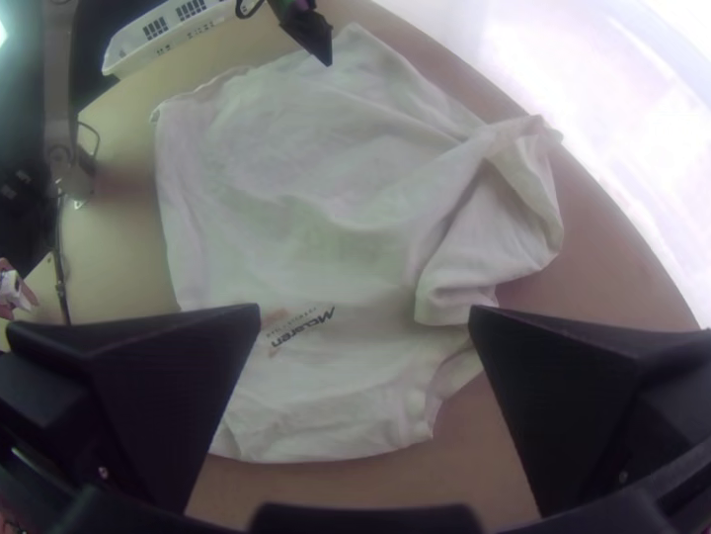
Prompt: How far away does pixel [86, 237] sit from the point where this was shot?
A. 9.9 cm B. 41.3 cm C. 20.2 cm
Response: B. 41.3 cm

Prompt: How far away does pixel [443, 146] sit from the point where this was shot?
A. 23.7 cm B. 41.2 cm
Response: B. 41.2 cm

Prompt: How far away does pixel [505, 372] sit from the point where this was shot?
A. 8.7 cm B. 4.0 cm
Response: A. 8.7 cm

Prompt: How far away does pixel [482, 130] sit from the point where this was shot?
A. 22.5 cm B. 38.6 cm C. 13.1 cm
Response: B. 38.6 cm

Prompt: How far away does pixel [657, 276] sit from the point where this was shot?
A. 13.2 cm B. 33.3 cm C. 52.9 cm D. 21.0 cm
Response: B. 33.3 cm

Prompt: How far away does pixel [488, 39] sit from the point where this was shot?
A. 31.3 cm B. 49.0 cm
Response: B. 49.0 cm

